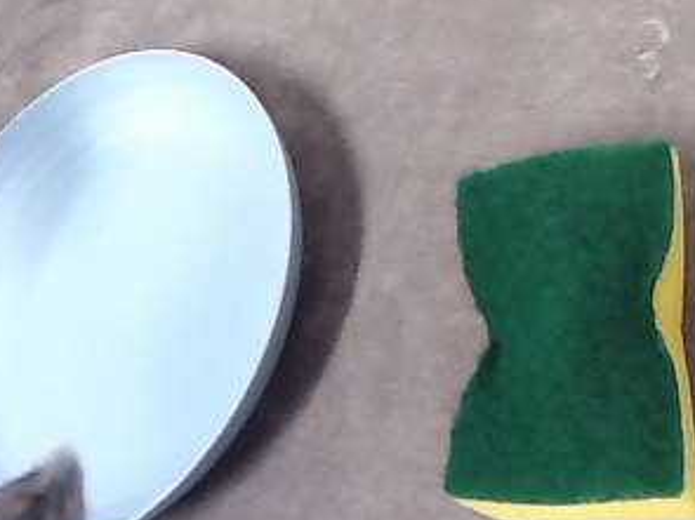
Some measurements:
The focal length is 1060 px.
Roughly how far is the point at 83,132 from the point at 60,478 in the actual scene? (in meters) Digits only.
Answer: 0.363
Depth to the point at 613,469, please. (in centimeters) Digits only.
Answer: 26.3
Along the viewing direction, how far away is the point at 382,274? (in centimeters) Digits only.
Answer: 36.4
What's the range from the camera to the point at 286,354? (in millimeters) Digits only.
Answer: 374
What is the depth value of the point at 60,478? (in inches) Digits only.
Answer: 4.7
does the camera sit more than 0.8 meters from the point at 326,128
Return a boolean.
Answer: False
